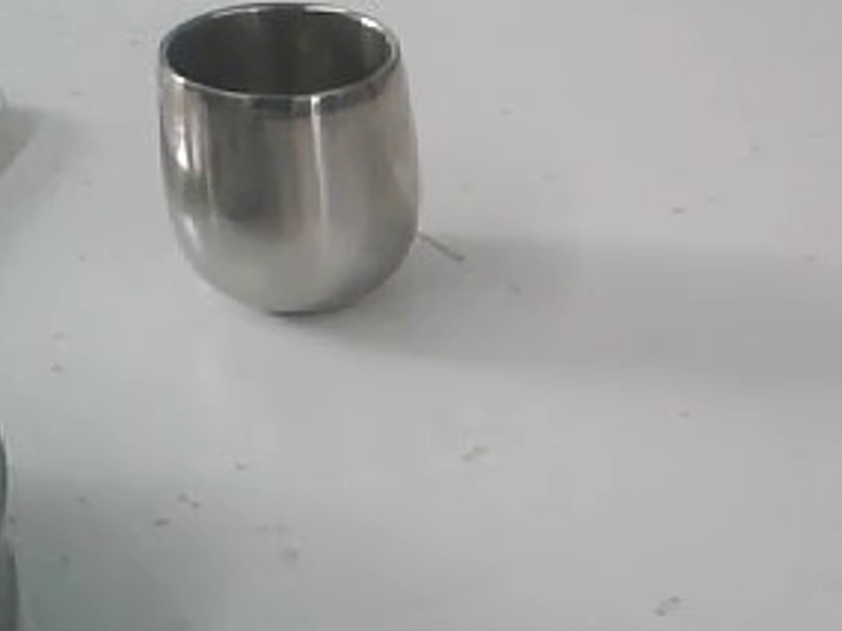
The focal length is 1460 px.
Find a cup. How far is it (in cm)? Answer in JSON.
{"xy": [292, 155], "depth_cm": 40.8}
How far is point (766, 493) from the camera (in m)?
0.39
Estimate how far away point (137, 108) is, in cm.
57.5
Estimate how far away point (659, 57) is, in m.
0.63
